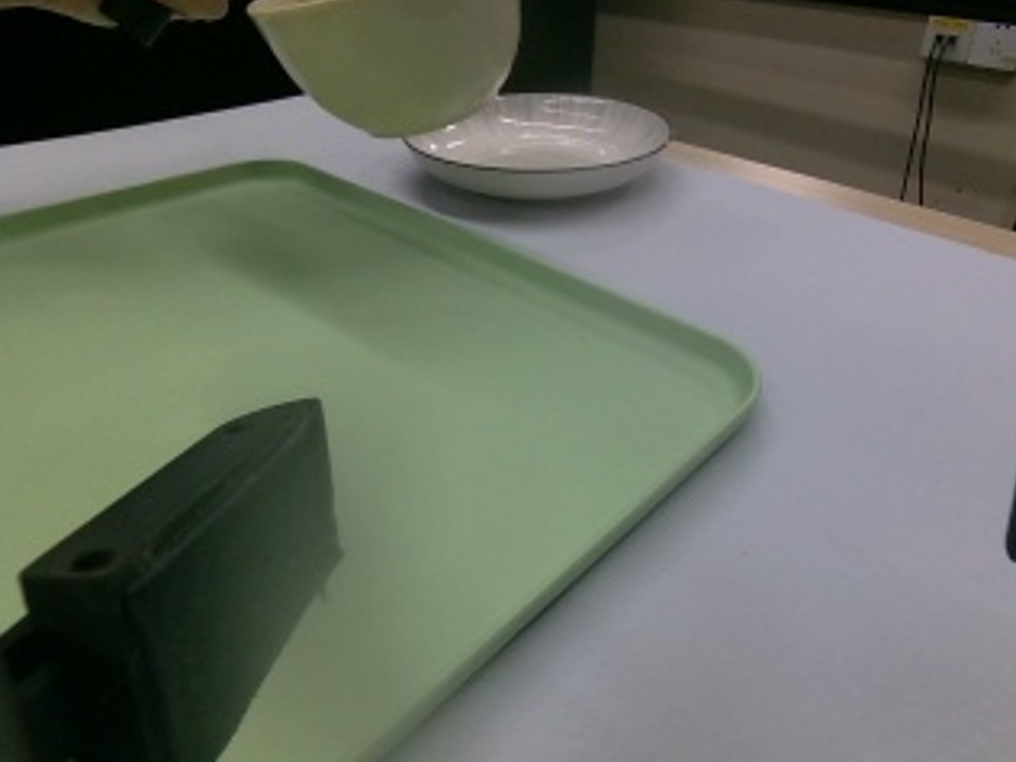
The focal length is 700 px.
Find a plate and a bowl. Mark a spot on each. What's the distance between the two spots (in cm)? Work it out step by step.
Plate: at (541, 143), depth ≈ 51.5 cm
Bowl: at (393, 56), depth ≈ 28.0 cm
Difference in the image plane ≈ 5.7 cm
Depth difference = 51.5 - 28.0 = 23.5 cm
Straight-line distance = √(difference in the image plane² + depth difference²) = √(5.7² + 23.5²) = 24.2 cm
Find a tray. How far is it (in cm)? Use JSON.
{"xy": [133, 358], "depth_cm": 28.0}
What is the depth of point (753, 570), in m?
0.21
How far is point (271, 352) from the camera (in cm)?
28.6
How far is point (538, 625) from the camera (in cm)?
18.9
